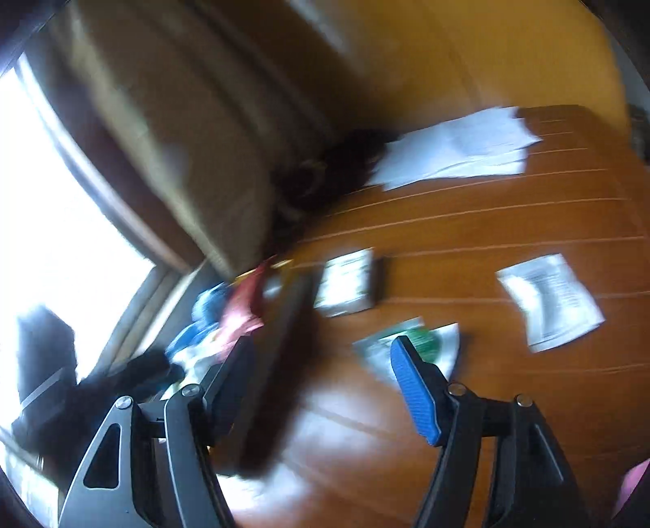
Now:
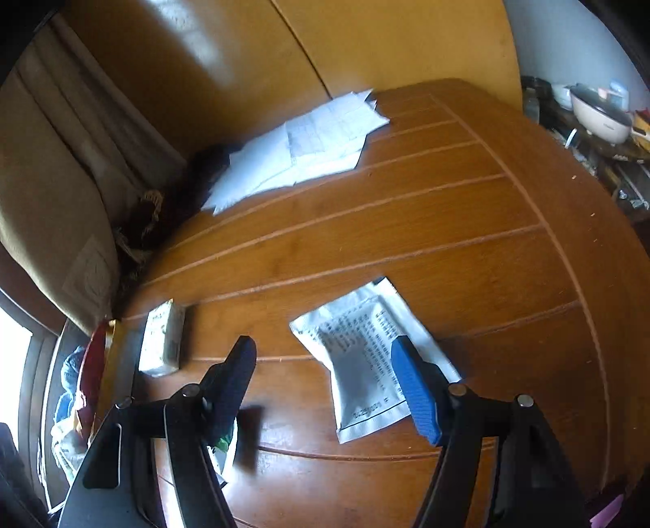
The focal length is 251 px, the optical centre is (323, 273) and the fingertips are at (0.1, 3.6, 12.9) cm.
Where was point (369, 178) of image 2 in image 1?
[535, 184]
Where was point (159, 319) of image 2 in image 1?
[354, 262]
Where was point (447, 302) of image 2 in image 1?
[597, 276]
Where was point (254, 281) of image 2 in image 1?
[451, 244]
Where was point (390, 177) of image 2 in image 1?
[550, 186]
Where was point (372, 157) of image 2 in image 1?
[533, 167]
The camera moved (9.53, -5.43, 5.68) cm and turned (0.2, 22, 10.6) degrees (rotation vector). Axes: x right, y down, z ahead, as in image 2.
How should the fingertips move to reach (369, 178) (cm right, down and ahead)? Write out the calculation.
In image 1: (535, 184)
Lens distortion: too large to triangulate
Estimated depth ≈ 23.7 cm
Right of the camera ≈ 4.7 cm
Down from the camera ≈ -9.6 cm
Offset = (right, down, depth) - fingertips = (4.7, -9.6, 23.7) - (0.1, 3.6, 12.9) = (4.6, -13.2, 10.8) cm
Would the fingertips close on that exact spot? no
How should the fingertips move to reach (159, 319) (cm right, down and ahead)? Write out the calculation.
In image 1: (354, 262)
Lens distortion: too large to triangulate
Estimated depth ≈ 22.6 cm
Right of the camera ≈ -17.8 cm
Down from the camera ≈ 4.9 cm
Offset = (right, down, depth) - fingertips = (-17.8, 4.9, 22.6) - (0.1, 3.6, 12.9) = (-17.9, 1.3, 9.7) cm
Would the fingertips close on that exact spot? no
